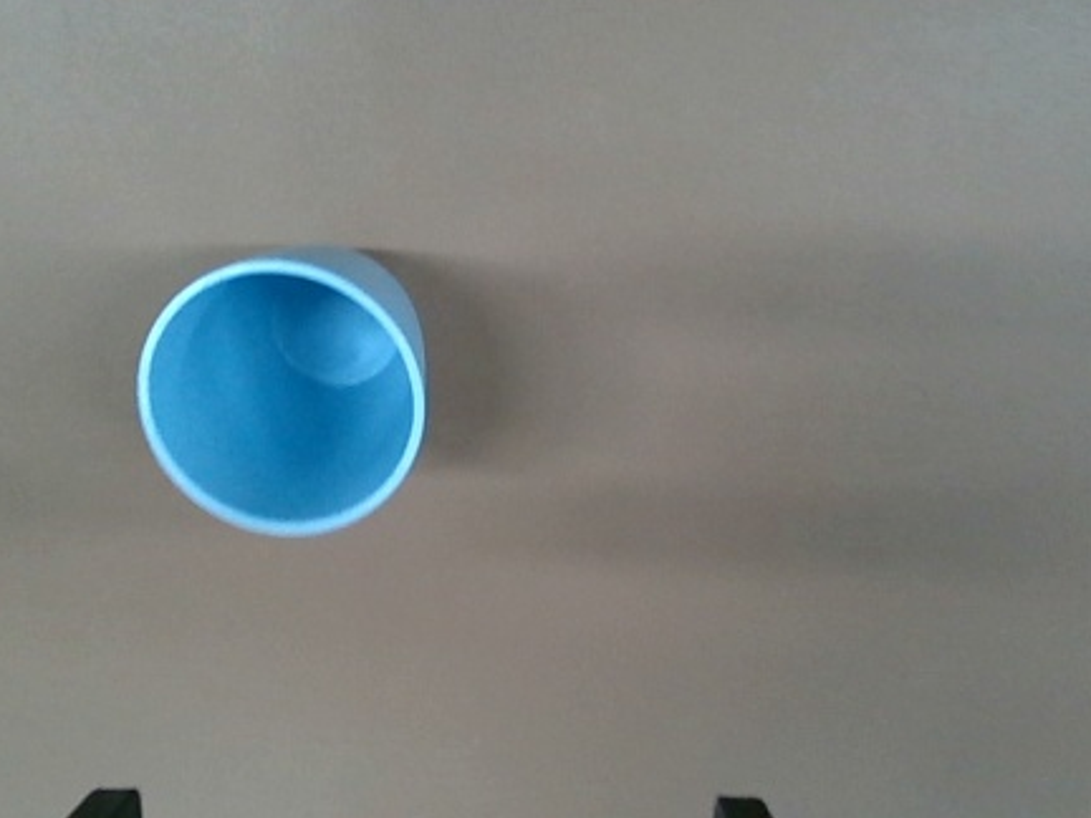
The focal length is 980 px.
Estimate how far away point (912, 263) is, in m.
0.356
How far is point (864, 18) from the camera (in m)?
0.329
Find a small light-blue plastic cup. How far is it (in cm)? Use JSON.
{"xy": [284, 367], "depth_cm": 36.2}
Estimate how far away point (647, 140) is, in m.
0.342
